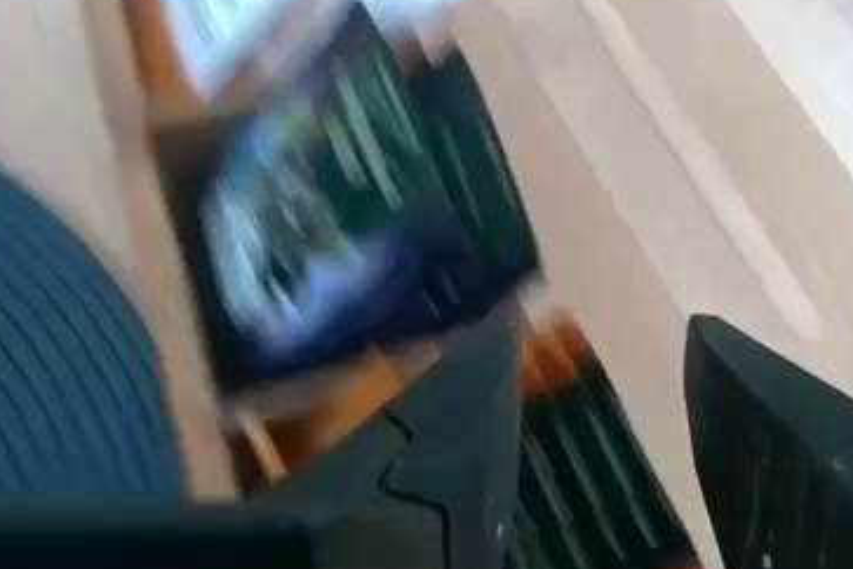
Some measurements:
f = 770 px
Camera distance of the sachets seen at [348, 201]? 170 mm.
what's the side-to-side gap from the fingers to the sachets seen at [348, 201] 52 mm to the left.
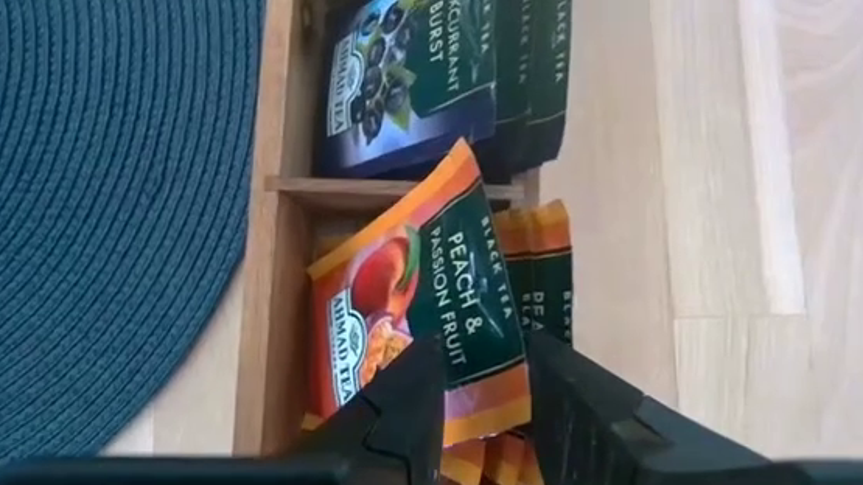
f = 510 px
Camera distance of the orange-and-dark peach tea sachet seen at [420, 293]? 116 mm.
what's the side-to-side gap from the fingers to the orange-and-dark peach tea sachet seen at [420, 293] 12 mm to the left.
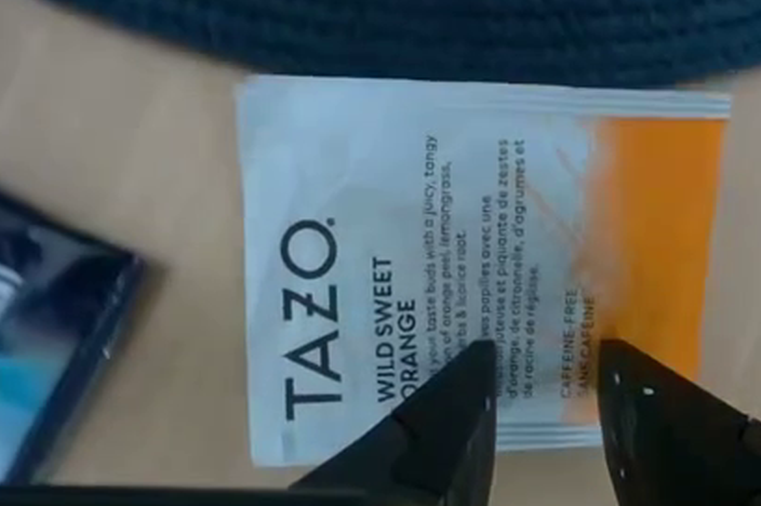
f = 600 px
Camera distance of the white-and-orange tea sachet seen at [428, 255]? 104 mm.
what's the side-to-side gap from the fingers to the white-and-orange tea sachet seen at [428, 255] 18 mm to the left.
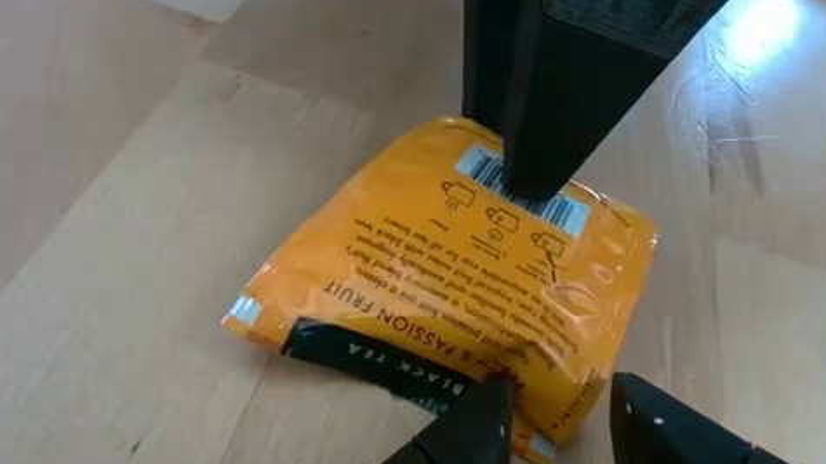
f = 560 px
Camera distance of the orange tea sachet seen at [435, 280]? 112 mm.
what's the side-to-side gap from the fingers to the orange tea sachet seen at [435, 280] 21 mm to the left.
